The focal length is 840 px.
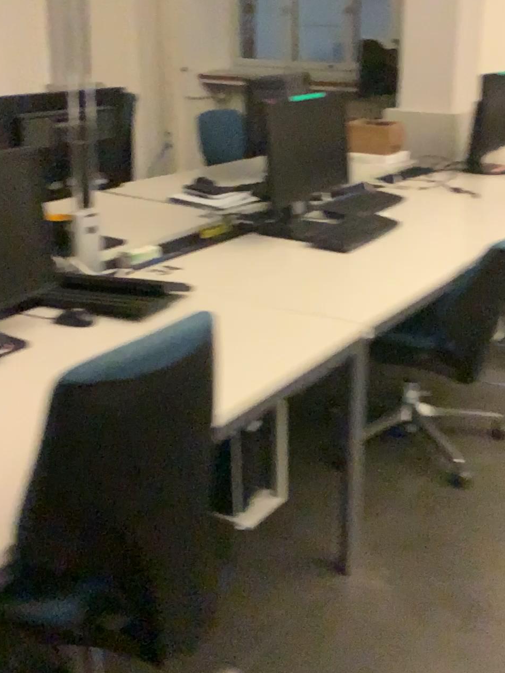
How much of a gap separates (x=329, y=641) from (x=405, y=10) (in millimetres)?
3552

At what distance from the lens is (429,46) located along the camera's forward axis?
454 centimetres

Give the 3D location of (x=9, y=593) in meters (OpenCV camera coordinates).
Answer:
(-0.42, 0.44, 1.53)

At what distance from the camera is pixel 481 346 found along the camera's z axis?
3.70 meters

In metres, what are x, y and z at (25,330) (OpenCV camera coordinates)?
(-0.55, -0.02, 2.09)

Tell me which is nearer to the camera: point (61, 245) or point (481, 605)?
point (481, 605)

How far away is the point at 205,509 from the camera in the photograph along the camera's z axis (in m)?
2.47

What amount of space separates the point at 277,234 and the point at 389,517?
1023 millimetres

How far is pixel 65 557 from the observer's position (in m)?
1.44

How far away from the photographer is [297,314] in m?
2.21

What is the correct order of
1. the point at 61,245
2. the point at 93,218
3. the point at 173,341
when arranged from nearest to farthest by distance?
the point at 173,341
the point at 61,245
the point at 93,218

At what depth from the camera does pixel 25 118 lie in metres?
2.59

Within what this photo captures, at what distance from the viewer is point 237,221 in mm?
3095

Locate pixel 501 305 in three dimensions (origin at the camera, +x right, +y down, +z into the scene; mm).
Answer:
(1225, -150, 4105)

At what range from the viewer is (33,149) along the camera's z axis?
230 cm

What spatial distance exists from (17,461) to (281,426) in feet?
3.62

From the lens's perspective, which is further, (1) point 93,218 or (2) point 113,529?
(1) point 93,218

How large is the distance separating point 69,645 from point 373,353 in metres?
1.96

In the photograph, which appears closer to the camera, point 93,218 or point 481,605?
point 481,605

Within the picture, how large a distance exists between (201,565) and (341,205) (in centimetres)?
155

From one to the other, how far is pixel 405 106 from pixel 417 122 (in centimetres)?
16

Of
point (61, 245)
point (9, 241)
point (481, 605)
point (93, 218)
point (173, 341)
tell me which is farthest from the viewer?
point (93, 218)

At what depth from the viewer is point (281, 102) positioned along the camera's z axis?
300 cm
